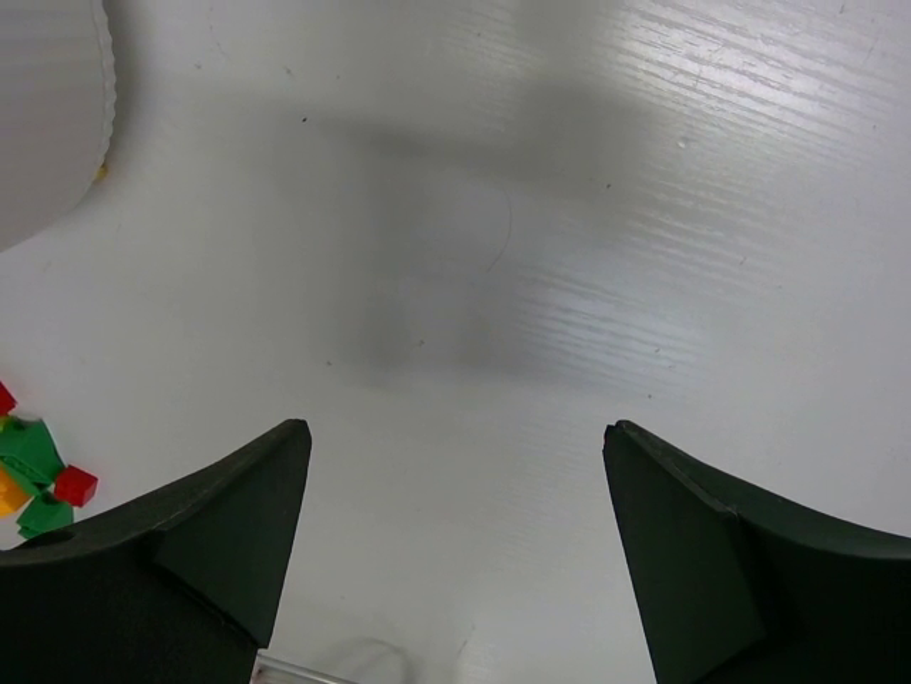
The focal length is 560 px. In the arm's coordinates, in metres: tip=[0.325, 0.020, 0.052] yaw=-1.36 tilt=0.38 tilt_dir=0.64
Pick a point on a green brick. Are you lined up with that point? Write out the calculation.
Green brick: at (30, 459)
Where the gripper would land: (487, 317)
Gap right in the picture ≈ -0.223 m
Gap up in the picture ≈ -0.087 m
Picture right, in the arm's axes = (cos(yaw), sin(yaw)) = (cos(-1.36), sin(-1.36)) = (0.209, -0.978)
Picture up, in the arm's axes = (-sin(yaw), cos(yaw)) = (0.978, 0.209)
Move = gap right · picture right + gap up · picture up = -0.223 · (0.209, -0.978) + (-0.087) · (0.978, 0.209) = (-0.132, 0.200) m
Goal = tip + move = (0.325, 0.020) + (-0.132, 0.200) = (0.193, 0.220) m
Distance to move = √((-0.132)² + 0.200²) = 0.240 m
Lined up (within 0.02 m)? 0.240 ≥ 0.02, so no
